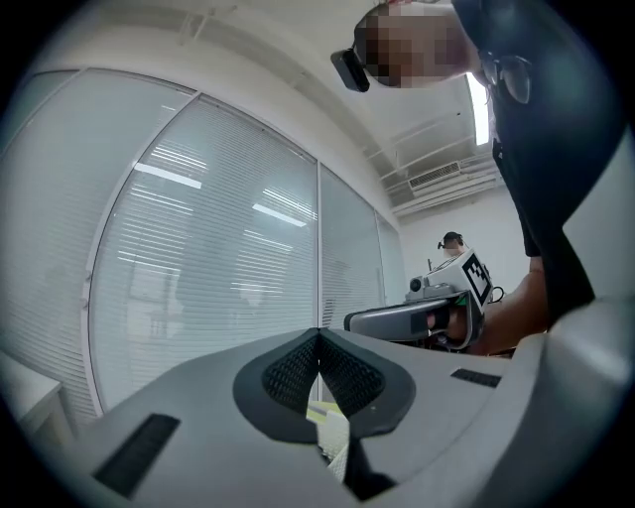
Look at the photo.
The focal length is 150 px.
Prompt: Let me know the depth of pixel column 282, row 170. I need it in centimeters. Just the number.
Response: 91.9

Prompt: Estimate the camera's range to pixel column 317, row 312. I need it in centimeters. Just the number.
Response: 86.8

Prompt: Of pixel column 225, row 142 and pixel column 359, row 146, which is a longer way from the camera?
Response: pixel column 359, row 146

